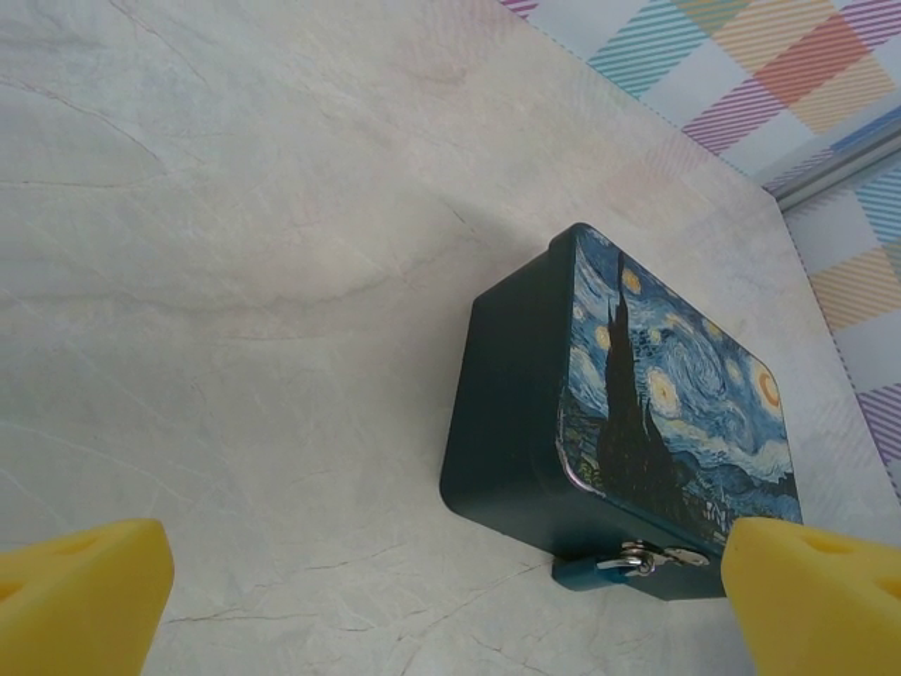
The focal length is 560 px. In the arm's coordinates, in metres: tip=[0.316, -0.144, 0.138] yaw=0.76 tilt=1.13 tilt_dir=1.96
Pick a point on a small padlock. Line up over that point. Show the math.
Small padlock: at (628, 564)
Where the gripper would land: (215, 608)
Offset right in the image ≈ 0.159 m
Offset up in the image ≈ 0.022 m
Image right, in the arm's axes = (cos(yaw), sin(yaw)) = (cos(0.76), sin(0.76)) = (0.725, 0.689)
Image up, in the arm's axes = (-sin(yaw), cos(yaw)) = (-0.689, 0.725)
Move = offset right × image right + offset up × image up = 0.159 × (0.725, 0.689) + 0.022 × (-0.689, 0.725) = (0.100, 0.126) m
Goal = tip + move = (0.316, -0.144) + (0.100, 0.126) = (0.416, -0.018) m
Length of the move = √(0.100² + 0.126²) = 0.161 m
Lined up before moving (within 0.02 m)? 0.161 ≥ 0.02, so no
